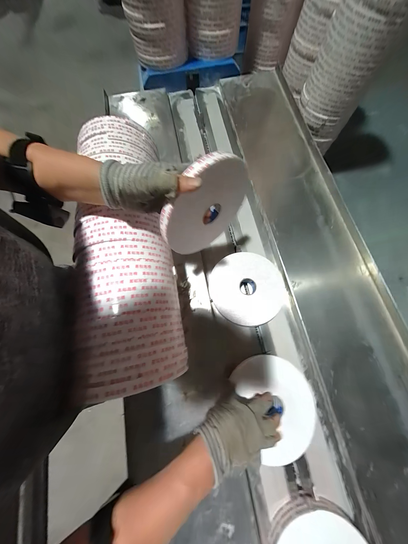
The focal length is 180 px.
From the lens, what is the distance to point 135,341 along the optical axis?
0.254 metres

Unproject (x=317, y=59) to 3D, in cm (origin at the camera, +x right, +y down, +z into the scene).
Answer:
(33.1, -62.0, 52.6)

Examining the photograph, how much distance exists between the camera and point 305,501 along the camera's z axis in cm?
33.8

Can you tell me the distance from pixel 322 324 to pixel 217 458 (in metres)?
0.351

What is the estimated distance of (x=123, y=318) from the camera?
0.838 ft

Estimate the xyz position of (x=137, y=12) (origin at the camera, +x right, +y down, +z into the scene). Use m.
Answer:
(-0.170, -0.669, 0.463)

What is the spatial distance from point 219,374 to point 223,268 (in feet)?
0.767

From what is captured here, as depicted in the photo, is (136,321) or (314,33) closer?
(136,321)

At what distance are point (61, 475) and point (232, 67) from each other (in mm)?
1969

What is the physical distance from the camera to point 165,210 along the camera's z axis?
0.823ft

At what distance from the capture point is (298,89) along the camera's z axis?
0.626 m

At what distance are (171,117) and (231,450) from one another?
84.8cm

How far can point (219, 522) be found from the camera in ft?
1.069

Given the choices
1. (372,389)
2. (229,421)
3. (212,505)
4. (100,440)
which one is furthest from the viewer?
(100,440)

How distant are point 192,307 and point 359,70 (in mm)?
731

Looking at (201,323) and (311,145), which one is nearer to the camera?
(201,323)

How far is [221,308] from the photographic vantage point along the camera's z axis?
1.406ft

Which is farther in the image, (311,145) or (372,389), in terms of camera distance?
(311,145)

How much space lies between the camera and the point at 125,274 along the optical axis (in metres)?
0.277

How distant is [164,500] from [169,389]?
0.180m

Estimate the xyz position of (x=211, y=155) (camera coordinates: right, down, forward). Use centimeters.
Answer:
(1.0, -15.4, 23.7)

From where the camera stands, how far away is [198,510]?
332 mm

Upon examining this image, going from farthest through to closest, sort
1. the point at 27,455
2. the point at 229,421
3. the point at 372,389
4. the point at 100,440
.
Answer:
the point at 100,440 > the point at 372,389 > the point at 229,421 > the point at 27,455
